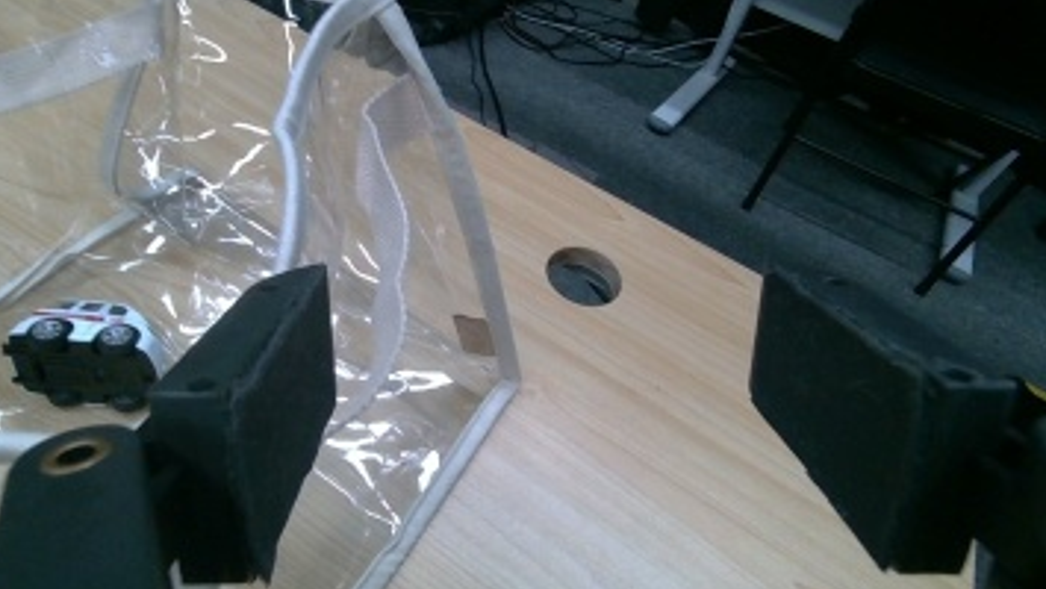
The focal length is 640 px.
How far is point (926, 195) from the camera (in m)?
1.535
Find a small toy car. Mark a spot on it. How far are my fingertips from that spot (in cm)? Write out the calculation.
Where the fingertips would meet: at (541, 304), depth ≈ 11.2 cm
Small toy car: at (81, 348), depth ≈ 27.6 cm
Forward = object depth − fingertip depth = 27.6 − 11.2 = 16.4 cm
Right of the fingertips ≈ -18.6 cm
Down from the fingertips ≈ 3.1 cm
Total distance = √(forward² + right² + down²) = √(16.4² + (-18.6)² + 3.1²) = 25.0 cm
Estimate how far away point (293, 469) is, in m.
0.081
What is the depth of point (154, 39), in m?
0.323
